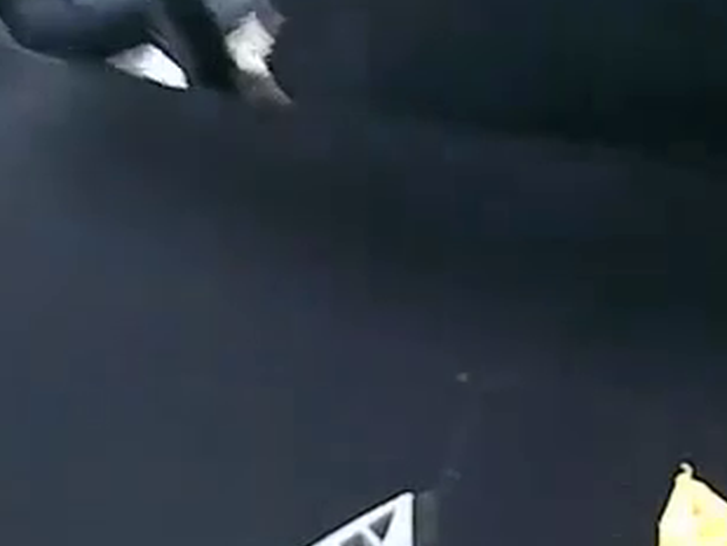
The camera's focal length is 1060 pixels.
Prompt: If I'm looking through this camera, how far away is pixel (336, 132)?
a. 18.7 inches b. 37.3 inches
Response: a

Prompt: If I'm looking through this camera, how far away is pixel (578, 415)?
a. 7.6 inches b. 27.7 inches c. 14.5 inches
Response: c

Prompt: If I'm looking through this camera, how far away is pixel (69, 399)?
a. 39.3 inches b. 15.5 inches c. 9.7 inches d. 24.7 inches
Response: b

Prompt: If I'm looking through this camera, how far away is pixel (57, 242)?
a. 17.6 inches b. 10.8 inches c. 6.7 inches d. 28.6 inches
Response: a

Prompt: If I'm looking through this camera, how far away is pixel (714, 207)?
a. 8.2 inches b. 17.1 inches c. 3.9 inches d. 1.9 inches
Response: b

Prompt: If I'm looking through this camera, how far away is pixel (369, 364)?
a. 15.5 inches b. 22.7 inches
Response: a

